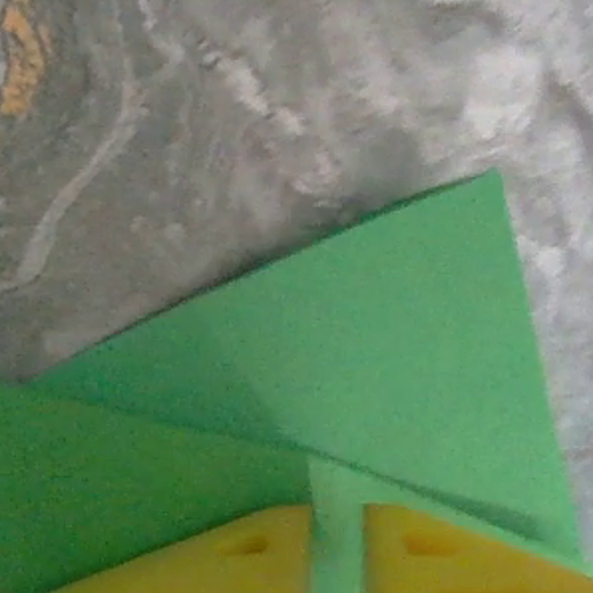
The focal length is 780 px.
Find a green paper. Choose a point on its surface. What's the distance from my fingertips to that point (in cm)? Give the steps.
Where the fingertips would meet: pixel (333, 549), depth ≈ 9.3 cm
Green paper: pixel (18, 492), depth ≈ 6.8 cm
Ahead = object depth - fingertip depth = 6.8 - 9.3 = -2.5 cm
Right of the fingertips ≈ -2.8 cm
Down from the fingertips ≈ -1.4 cm
Distance = √(ahead² + right² + down²) = √((-2.5)² + (-2.8)² + (-1.4)²) = 4.0 cm
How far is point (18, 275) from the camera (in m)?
0.07
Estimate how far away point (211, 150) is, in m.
0.08
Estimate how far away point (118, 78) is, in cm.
7.0
